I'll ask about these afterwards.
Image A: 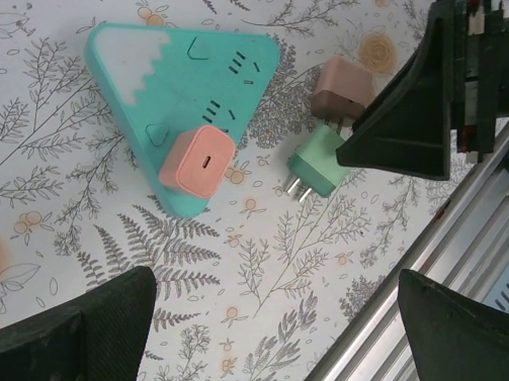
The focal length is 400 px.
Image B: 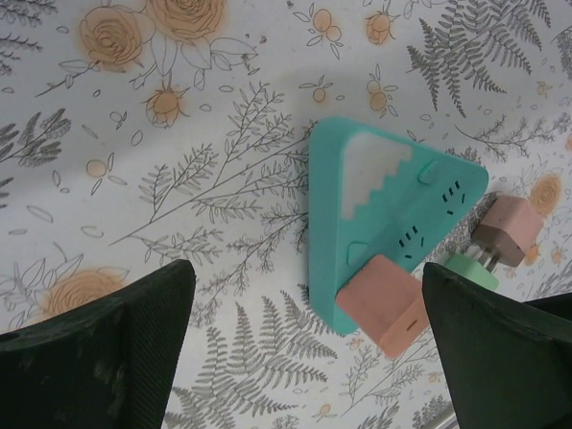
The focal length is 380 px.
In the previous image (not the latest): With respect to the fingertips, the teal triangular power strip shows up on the left side of the frame.
